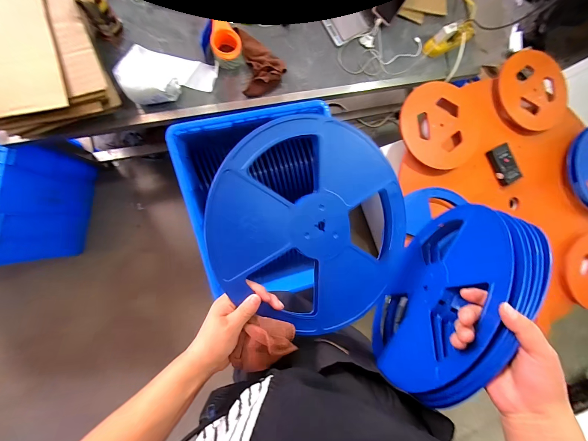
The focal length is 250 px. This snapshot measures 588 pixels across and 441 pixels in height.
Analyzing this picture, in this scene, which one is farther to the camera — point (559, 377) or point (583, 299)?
point (583, 299)

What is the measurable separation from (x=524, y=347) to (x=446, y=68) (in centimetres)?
97.5

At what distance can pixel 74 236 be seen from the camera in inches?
42.05

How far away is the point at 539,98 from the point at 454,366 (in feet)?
3.36

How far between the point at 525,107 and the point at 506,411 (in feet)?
3.32

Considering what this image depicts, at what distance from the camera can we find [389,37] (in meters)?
0.88

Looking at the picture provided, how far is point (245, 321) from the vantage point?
34.1 centimetres

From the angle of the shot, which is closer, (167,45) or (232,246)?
(232,246)

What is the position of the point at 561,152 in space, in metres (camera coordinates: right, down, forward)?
(0.954, -0.243, 0.903)

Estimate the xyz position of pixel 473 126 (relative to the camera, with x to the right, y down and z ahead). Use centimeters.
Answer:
(58.0, -30.2, 81.9)

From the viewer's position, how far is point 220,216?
1.096 ft

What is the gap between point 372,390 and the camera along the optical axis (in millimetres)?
353

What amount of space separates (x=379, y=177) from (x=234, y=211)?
0.792 feet

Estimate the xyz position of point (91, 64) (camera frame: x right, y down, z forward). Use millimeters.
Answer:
(-495, -382, 619)

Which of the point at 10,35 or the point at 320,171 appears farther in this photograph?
the point at 10,35

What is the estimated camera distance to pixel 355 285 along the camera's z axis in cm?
41.0

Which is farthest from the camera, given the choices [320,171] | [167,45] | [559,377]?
[167,45]

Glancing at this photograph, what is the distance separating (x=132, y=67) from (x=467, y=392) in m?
0.96

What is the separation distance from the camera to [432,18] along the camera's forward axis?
2.941ft

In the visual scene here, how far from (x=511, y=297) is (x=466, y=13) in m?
1.09

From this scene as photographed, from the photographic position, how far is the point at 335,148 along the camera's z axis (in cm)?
38.3

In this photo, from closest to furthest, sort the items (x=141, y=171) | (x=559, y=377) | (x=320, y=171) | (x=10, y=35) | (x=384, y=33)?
(x=559, y=377)
(x=320, y=171)
(x=10, y=35)
(x=384, y=33)
(x=141, y=171)

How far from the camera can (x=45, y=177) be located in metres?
0.87
